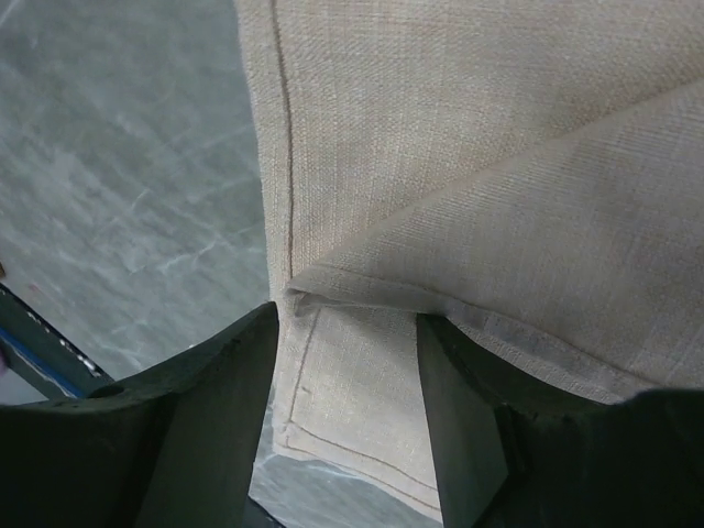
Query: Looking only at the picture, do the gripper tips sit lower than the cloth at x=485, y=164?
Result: Yes.
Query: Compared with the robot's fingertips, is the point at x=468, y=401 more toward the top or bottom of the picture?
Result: The point at x=468, y=401 is closer to the bottom edge than the robot's fingertips.
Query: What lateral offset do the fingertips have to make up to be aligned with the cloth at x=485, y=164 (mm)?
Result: With respect to the gripper tips, the lateral displacement of the cloth at x=485, y=164 is 38 millimetres right.
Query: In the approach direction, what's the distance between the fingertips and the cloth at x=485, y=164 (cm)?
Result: Along the tool axis, the cloth at x=485, y=164 sits beyond the tool tip by 1.1 centimetres.
